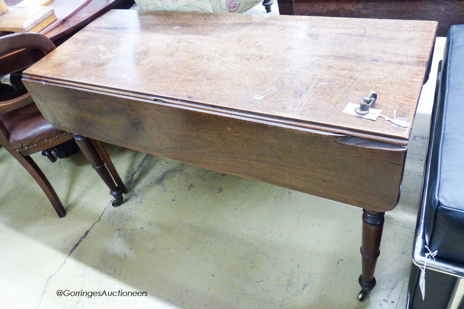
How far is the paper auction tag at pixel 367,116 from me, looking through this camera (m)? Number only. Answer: 1.38
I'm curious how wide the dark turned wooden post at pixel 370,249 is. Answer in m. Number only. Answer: 0.06
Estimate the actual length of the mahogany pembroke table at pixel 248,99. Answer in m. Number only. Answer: 1.29
